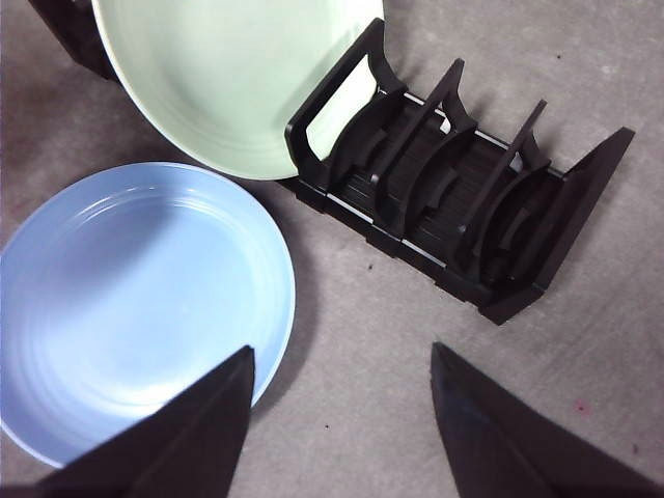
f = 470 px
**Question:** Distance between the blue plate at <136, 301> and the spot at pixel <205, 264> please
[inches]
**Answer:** About 2.0 in.

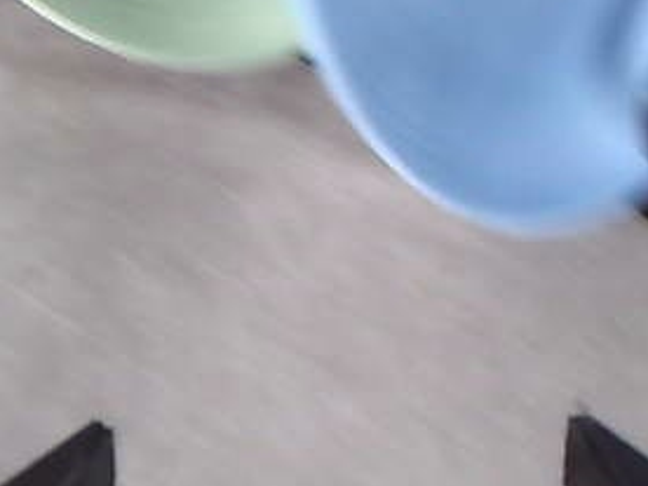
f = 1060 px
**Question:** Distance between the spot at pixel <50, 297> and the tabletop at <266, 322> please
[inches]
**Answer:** About 3.2 in.

